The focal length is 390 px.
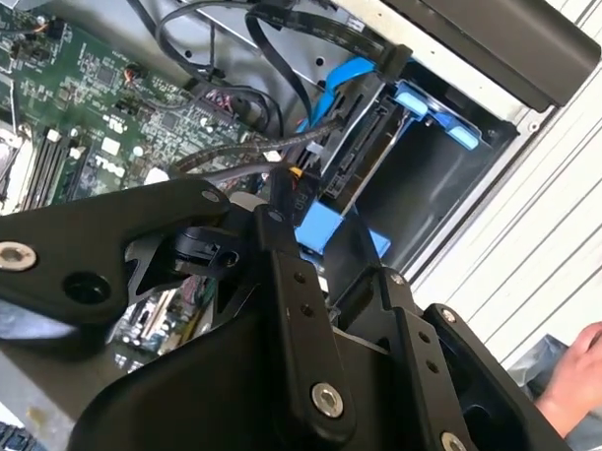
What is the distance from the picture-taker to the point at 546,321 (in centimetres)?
44.7

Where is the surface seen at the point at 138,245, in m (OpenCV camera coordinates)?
(-0.037, 0.005, 0.089)

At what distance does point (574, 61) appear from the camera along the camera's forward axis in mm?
169

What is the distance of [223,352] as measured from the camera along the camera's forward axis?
74 mm

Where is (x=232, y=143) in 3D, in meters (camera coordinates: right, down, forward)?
(-0.059, -0.070, 0.332)

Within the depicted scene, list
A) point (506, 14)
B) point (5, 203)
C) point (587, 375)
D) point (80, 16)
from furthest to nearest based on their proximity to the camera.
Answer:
point (587, 375), point (5, 203), point (80, 16), point (506, 14)

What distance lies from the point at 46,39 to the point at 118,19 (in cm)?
5.7

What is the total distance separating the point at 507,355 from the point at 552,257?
139mm

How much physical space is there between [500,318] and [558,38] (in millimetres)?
351

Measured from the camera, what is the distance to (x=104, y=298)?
6.8cm

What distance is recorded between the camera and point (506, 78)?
172 millimetres

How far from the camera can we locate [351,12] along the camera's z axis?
162 mm

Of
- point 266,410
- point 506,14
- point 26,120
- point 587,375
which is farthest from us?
point 587,375

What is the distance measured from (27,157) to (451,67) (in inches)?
13.51

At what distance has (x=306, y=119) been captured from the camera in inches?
10.14

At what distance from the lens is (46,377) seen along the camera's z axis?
6.1 cm

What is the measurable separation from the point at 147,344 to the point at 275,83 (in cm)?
29.9

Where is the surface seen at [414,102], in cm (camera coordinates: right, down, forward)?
(5.4, -5.9, 18.6)

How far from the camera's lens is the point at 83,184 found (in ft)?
1.138

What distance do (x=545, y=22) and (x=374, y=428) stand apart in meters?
0.180

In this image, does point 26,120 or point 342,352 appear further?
point 26,120

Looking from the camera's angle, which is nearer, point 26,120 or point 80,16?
point 80,16

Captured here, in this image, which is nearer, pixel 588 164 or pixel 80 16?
pixel 80 16
